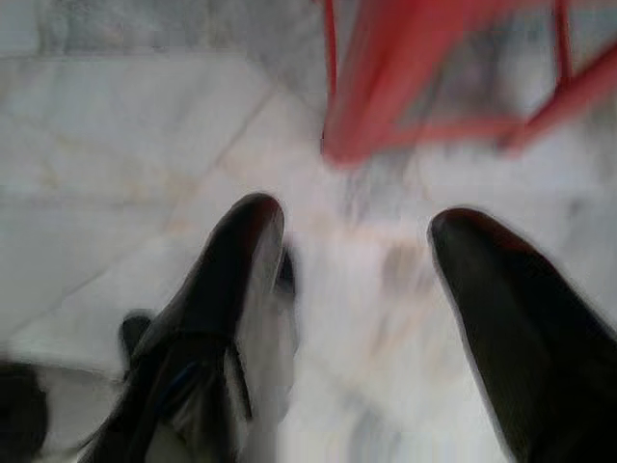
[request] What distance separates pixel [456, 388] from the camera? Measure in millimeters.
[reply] around 637 millimeters
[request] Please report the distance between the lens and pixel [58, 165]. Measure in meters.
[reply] around 0.647 meters
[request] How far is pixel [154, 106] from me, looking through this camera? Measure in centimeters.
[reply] around 64.6 centimeters
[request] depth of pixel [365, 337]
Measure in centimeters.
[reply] around 64.0 centimeters
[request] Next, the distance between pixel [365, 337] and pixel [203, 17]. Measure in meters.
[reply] around 0.594 meters
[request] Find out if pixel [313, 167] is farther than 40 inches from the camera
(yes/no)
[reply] no
